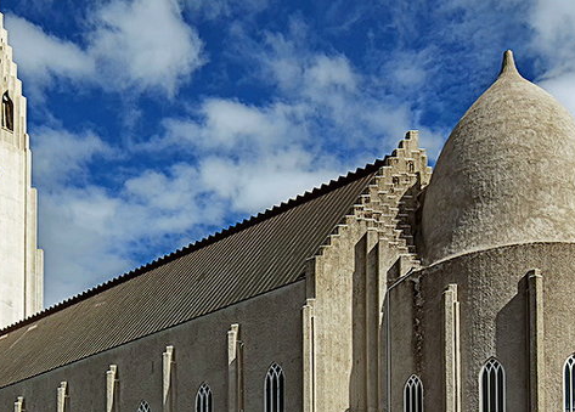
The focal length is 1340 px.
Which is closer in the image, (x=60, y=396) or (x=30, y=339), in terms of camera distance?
(x=60, y=396)

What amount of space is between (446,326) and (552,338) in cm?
340

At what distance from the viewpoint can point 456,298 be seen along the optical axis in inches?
1728

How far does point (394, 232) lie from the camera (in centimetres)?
4817

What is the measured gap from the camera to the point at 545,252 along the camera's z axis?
141ft

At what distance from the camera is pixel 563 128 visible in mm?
46773

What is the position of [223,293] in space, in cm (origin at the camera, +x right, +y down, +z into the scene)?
(-254, 345, 5258)

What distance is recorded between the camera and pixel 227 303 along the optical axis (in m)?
51.3

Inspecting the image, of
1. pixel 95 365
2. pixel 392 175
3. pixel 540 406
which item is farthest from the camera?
pixel 95 365

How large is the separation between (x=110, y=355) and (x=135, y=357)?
2.37 m

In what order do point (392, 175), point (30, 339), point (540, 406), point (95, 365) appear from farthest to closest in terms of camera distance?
point (30, 339) > point (95, 365) > point (392, 175) > point (540, 406)

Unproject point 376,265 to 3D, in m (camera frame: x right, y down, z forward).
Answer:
(3.09, 2.09, 46.83)

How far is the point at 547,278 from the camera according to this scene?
4277cm

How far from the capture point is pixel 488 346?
43134 millimetres

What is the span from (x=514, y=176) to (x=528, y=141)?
1.43 meters

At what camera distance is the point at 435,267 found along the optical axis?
4534 cm

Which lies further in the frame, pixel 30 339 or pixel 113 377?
pixel 30 339

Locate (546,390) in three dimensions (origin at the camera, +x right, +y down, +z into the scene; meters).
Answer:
(8.05, 5.76, 41.91)

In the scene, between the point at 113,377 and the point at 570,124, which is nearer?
the point at 570,124

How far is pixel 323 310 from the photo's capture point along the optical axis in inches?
1832

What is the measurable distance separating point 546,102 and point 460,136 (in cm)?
321

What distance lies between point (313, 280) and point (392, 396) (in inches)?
190

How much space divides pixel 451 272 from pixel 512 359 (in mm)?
3730
